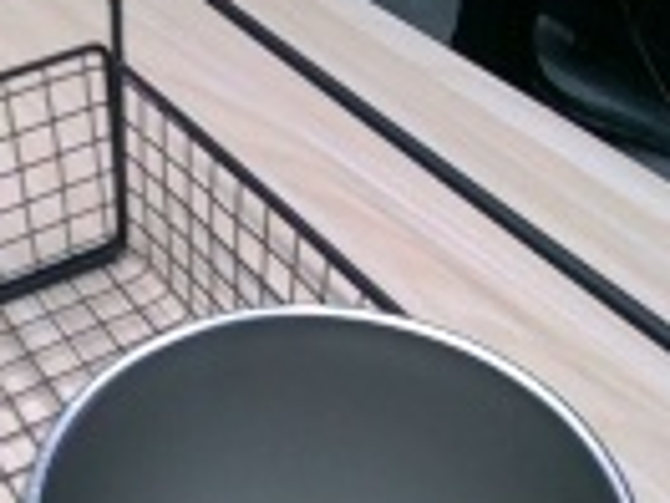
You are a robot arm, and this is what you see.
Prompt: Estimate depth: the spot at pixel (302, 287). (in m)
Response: Approximately 0.374 m

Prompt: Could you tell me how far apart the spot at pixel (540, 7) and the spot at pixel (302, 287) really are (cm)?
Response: Approximately 148.3 cm

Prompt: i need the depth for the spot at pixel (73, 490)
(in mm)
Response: Approximately 167 mm

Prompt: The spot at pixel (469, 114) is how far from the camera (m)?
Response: Approximately 0.461 m

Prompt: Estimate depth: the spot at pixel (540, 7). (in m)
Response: Approximately 1.772 m

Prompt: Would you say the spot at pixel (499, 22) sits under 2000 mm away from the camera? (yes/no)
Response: Yes

